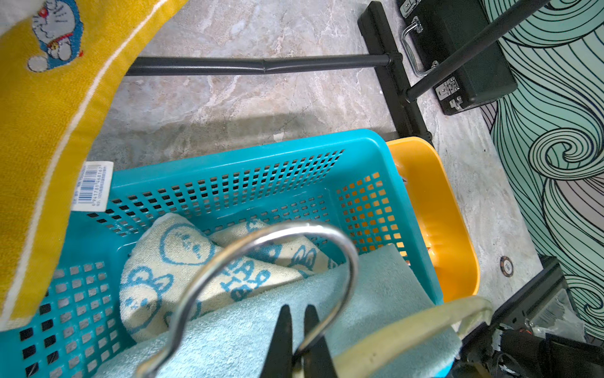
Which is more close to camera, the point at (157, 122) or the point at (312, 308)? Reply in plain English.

The point at (312, 308) is closer.

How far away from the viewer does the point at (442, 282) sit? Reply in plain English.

The point at (442, 282) sits about 356 millimetres away.

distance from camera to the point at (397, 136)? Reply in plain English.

It's roughly 415 millimetres from the lens.

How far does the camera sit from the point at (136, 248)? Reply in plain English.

The depth is 197 millimetres.

